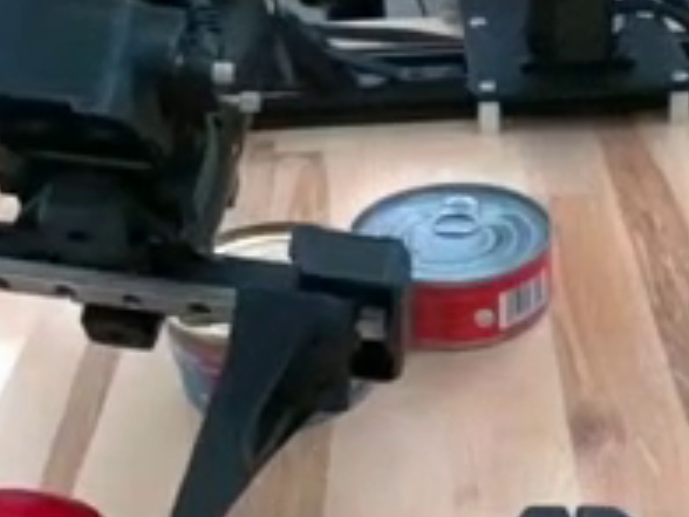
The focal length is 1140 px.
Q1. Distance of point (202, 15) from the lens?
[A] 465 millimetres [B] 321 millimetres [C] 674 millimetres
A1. [B]

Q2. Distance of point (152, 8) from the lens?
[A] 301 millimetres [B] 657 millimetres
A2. [A]

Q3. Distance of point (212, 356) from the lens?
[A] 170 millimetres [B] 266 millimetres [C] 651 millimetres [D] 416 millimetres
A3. [D]

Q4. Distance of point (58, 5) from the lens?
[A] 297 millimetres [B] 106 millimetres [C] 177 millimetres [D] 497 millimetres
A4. [A]

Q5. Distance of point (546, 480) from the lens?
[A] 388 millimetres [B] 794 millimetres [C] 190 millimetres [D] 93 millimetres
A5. [A]

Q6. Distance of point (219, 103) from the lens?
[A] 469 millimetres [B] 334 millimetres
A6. [B]

